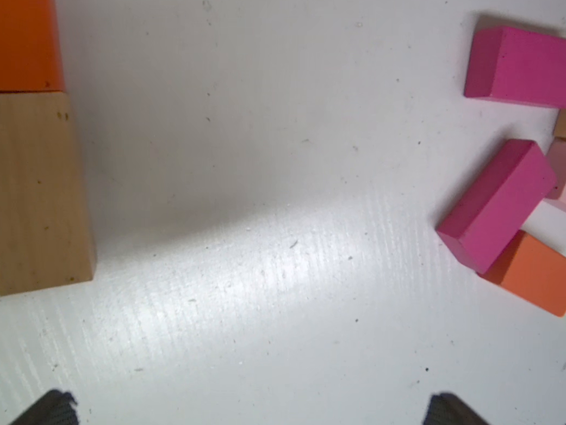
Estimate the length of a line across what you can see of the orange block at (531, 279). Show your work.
Actual size ≈ 2.9 cm
Edges: (521, 297), (551, 248)
Size in the image = √((551 − 521)² + (297 − 248)²) = 57 px
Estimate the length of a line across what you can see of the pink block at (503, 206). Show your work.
Actual size ≈ 3.0 cm
Edges: (473, 183), (523, 222)
Size in the image = √((523 − 473)² + (222 − 183)²) = 63 px
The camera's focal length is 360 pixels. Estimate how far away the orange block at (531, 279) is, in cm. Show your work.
Distance from the camera = focal length × actual size / size in the image = 360 × 2.9 / 57 = 18.3 cm
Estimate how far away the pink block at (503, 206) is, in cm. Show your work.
Distance from the camera = focal length × actual size / size in the image = 360 × 3.0 / 63 = 17.1 cm
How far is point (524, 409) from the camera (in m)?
0.24
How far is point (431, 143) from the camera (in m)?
0.17
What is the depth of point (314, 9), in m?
0.14
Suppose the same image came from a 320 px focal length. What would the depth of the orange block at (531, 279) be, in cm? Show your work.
Distance from the camera = focal length × actual size / size in the image = 320 × 2.9 / 57 = 16.3 cm
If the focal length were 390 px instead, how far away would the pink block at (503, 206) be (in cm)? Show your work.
Distance from the camera = focal length × actual size / size in the image = 390 × 3.0 / 63 = 18.6 cm
